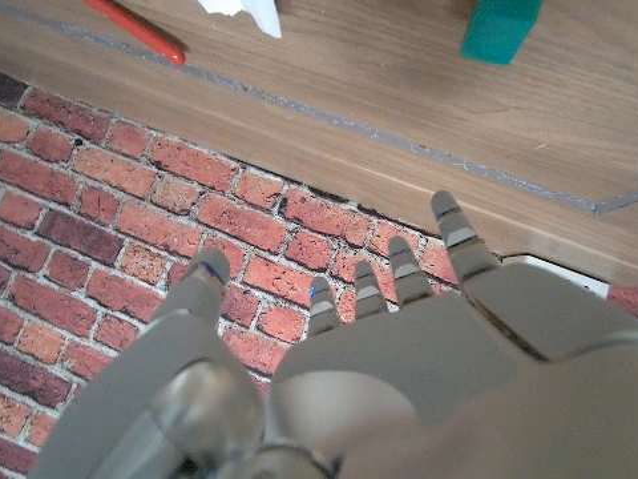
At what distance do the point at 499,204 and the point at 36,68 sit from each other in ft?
2.518

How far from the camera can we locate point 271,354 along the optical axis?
557 millimetres

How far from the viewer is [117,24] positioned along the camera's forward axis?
0.286 metres

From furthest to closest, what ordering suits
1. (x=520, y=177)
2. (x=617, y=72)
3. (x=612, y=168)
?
1. (x=520, y=177)
2. (x=612, y=168)
3. (x=617, y=72)

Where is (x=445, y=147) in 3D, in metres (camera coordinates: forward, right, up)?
(0.282, 0.123, 0.082)

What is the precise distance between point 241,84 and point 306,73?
0.096 meters

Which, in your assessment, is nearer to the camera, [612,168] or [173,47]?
[612,168]

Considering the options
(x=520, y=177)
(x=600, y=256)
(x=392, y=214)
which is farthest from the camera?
(x=392, y=214)

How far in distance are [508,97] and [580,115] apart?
0.046 m

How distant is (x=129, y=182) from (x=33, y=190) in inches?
7.82

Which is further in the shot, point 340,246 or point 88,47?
point 340,246

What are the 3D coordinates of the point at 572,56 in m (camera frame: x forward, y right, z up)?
(0.158, 0.138, 0.091)

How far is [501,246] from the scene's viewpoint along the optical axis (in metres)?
0.491

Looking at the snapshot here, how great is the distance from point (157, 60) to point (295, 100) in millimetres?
169

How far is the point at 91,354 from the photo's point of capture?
1.912ft

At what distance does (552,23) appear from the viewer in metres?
0.147

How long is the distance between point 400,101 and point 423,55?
5.2 centimetres

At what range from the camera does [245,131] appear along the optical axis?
44.8 centimetres

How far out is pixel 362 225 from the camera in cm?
56.9

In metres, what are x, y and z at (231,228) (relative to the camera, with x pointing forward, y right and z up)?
(0.586, -0.169, 0.020)

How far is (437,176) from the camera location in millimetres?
347

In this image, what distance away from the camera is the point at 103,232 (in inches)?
23.75

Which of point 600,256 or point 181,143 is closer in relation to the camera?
point 600,256
